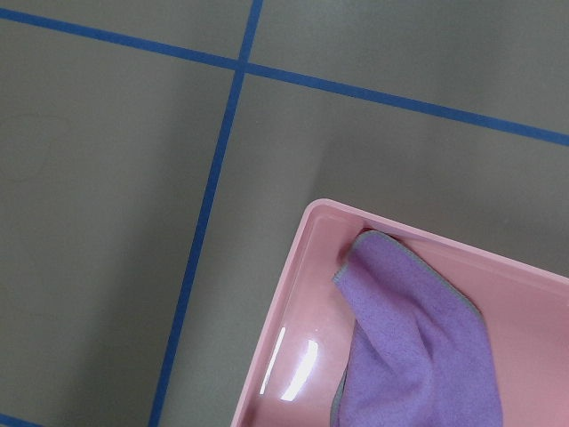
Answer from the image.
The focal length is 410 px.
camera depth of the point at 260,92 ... 0.397 metres
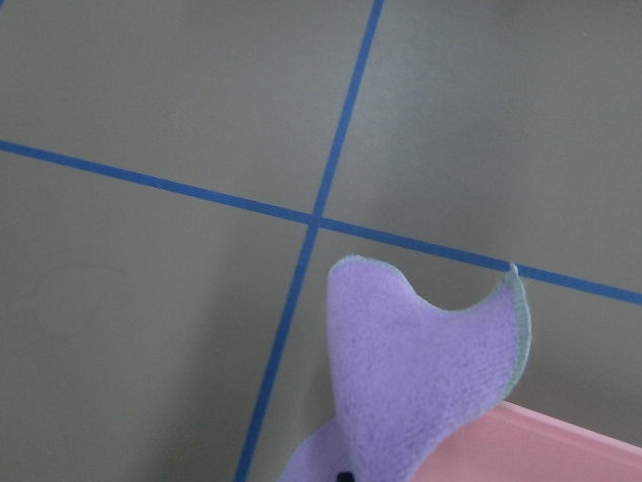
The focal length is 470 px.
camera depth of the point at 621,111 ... 0.459 metres
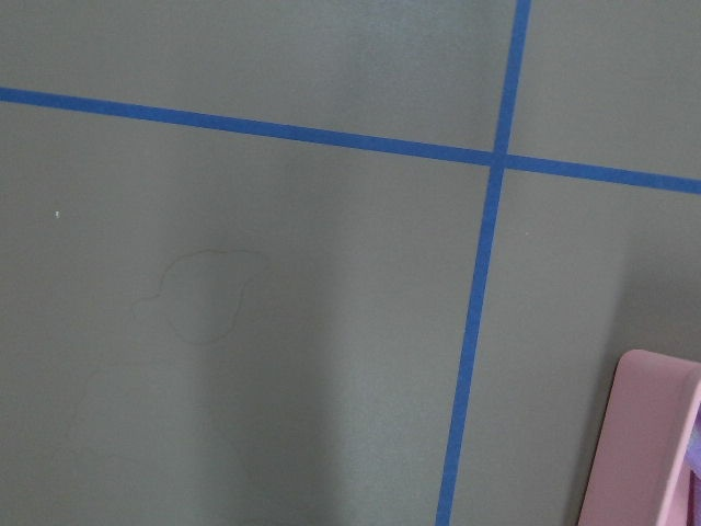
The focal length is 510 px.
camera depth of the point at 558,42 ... 0.354 metres
